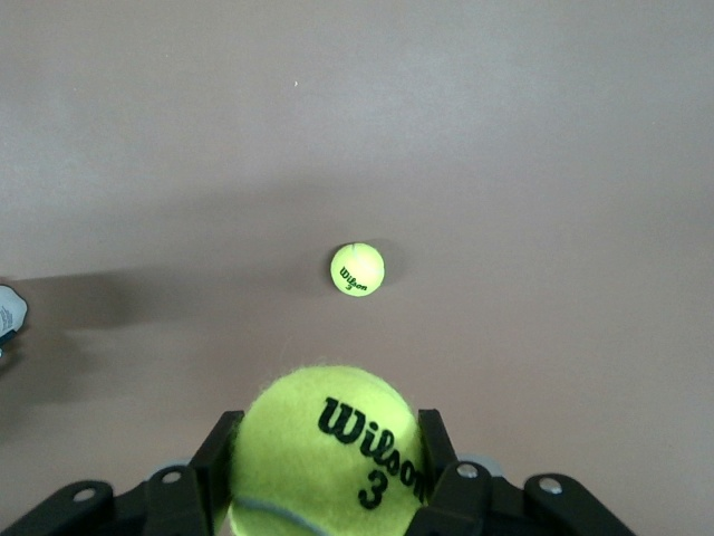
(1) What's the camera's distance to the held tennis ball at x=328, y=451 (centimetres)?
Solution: 11.6cm
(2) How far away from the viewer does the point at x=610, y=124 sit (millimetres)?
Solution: 546mm
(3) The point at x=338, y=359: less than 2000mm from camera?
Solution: Yes
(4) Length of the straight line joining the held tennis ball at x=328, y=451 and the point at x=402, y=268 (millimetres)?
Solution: 480mm
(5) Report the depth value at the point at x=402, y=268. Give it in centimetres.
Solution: 58.8cm
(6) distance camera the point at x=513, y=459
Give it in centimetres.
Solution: 67.9cm
